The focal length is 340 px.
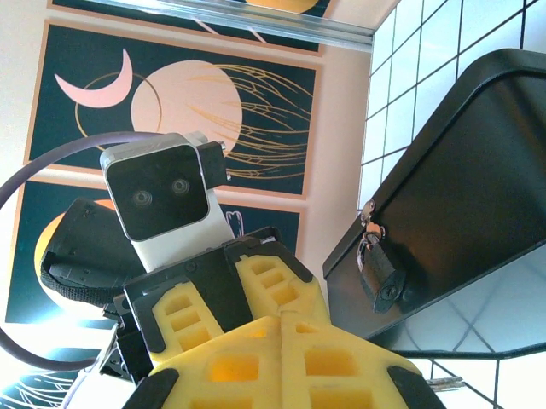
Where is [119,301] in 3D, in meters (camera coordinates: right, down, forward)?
(-0.076, 0.047, 0.167)

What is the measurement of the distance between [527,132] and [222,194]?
687 mm

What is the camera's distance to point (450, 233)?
0.508ft

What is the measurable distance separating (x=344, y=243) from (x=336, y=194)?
0.535m

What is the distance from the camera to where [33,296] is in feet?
2.346

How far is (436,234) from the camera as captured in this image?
165 mm

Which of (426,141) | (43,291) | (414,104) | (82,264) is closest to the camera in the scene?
(426,141)

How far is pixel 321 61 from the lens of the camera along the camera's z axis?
2.662 feet

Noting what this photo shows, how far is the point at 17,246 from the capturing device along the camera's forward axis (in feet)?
2.342

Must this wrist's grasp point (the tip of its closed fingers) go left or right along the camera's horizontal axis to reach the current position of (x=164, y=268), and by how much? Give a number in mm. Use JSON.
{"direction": "left", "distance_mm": 56}

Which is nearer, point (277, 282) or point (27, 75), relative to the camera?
point (277, 282)

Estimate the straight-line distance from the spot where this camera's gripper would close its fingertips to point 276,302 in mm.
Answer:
45

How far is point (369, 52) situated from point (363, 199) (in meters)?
0.368

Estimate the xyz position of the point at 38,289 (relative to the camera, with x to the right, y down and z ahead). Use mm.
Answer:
(-503, 175, 717)

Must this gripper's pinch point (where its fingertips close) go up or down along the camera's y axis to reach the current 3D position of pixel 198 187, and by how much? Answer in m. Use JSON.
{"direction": "up", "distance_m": 0.044}

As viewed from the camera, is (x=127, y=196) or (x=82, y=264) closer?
(x=127, y=196)

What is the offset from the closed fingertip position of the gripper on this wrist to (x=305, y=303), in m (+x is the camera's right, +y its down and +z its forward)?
(0.011, 0.003, 0.038)

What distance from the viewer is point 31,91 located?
72.7 cm

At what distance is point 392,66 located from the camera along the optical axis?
0.643 m

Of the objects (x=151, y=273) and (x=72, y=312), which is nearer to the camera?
(x=151, y=273)

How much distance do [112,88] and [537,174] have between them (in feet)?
2.693

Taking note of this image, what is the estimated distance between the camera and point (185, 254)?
0.186m

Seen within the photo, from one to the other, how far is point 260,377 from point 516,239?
0.360 feet

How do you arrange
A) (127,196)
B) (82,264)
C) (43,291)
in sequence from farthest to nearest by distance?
(43,291)
(82,264)
(127,196)

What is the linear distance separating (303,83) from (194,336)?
2.531ft

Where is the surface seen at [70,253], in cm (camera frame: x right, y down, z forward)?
(-12.8, 2.9, 21.2)

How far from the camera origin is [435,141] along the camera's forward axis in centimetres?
17.0
